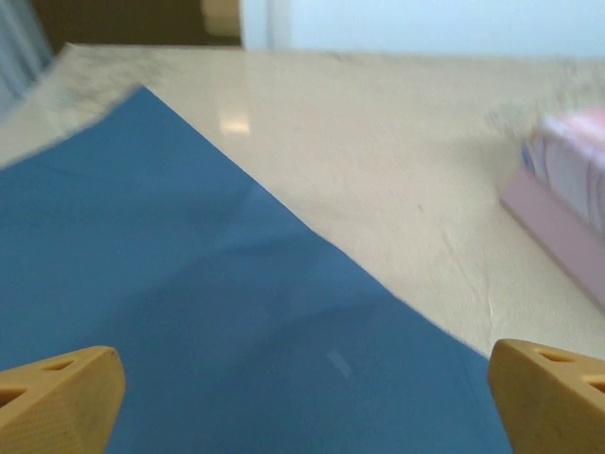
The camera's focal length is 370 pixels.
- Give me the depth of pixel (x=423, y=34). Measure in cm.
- About 45.5 cm.
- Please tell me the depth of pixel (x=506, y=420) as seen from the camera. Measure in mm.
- Roughly 88 mm from the viewpoint.
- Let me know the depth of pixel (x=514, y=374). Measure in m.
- Estimated at 0.083 m.
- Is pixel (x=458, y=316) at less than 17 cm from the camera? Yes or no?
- no
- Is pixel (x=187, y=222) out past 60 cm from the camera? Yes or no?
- no
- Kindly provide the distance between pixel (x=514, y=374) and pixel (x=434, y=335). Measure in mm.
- Roughly 133 mm in a straight line.
